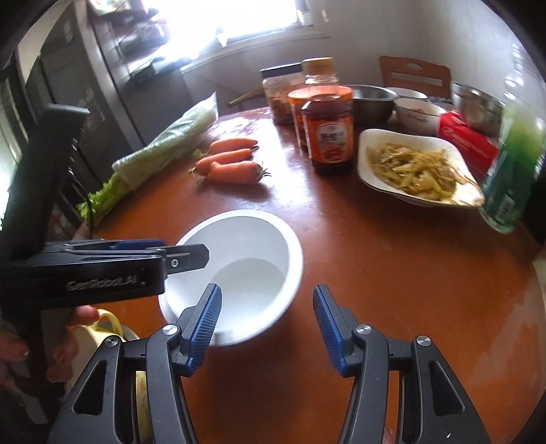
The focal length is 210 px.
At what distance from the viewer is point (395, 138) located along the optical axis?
0.251 meters

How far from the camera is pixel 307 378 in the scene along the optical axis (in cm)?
12.4

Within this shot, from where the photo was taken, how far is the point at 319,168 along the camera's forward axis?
0.872 feet

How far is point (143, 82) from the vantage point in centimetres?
67.7

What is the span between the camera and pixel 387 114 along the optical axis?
0.316 m

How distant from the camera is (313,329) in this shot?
0.487 feet

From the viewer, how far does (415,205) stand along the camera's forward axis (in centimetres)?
19.8

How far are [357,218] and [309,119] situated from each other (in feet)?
0.420

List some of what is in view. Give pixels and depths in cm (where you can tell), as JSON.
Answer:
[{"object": "green bottle", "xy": [512, 163]}, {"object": "white bowl", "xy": [245, 246], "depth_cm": 18.2}, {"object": "yellow cup", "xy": [109, 328], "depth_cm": 12.6}]

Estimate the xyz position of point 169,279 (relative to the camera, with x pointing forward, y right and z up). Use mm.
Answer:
(151, -78, -36)

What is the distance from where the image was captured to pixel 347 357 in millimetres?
66

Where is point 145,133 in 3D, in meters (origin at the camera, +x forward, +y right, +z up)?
(0.811, -0.601, 0.489)

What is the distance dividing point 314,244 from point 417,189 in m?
0.136

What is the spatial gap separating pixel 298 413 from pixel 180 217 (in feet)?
0.906

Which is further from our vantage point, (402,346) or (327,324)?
(327,324)

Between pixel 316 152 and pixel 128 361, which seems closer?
pixel 128 361

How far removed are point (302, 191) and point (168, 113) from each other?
1.096 meters
